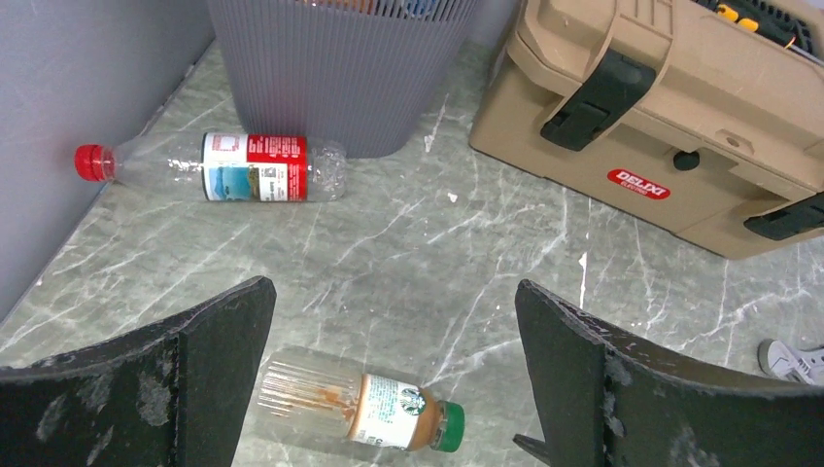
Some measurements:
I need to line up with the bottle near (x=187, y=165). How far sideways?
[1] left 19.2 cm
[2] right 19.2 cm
1
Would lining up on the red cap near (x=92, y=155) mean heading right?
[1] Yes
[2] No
2
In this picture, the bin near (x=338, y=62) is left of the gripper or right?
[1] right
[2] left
2
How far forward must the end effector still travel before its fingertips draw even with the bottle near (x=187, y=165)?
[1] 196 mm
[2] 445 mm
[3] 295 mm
1
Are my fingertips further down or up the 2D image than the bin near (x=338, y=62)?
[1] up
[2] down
2
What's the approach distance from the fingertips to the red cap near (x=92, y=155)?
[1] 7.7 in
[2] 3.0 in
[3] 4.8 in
1
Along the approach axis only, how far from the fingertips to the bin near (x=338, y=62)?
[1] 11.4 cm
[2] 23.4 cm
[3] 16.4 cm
2
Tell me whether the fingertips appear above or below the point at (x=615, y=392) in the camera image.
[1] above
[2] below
1
